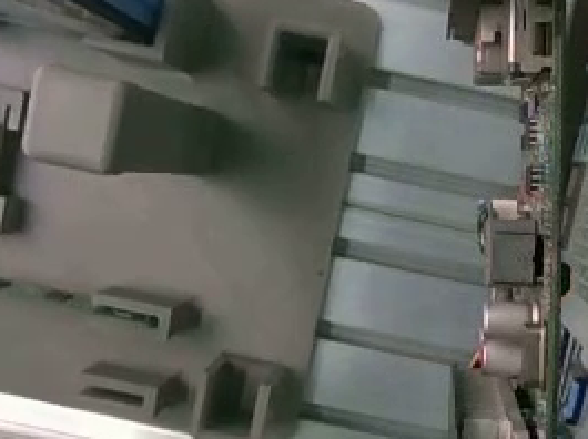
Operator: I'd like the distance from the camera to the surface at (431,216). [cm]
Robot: Approximately 40.1 centimeters.
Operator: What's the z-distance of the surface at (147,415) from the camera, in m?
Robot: Somewhere near 0.397 meters.
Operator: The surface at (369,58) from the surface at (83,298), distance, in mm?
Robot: ~167 millimeters
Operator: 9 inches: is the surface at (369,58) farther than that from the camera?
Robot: Yes
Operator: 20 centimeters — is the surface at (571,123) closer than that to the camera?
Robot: No
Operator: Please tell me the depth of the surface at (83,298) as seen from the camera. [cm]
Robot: Approximately 41.0 centimeters.
